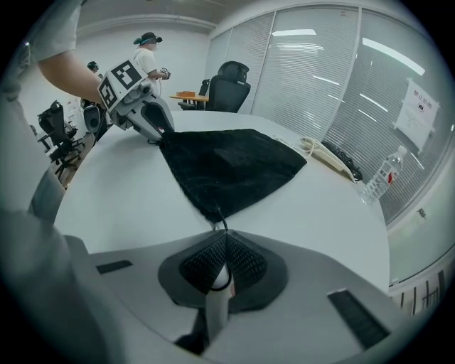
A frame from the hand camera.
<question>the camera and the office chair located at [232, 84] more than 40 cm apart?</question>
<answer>Yes</answer>
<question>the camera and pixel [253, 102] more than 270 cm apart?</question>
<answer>No</answer>
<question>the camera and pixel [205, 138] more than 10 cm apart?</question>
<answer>Yes</answer>
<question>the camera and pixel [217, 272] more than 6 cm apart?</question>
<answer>Yes</answer>
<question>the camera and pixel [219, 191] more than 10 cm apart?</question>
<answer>Yes</answer>
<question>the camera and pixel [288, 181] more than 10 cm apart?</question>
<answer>Yes</answer>
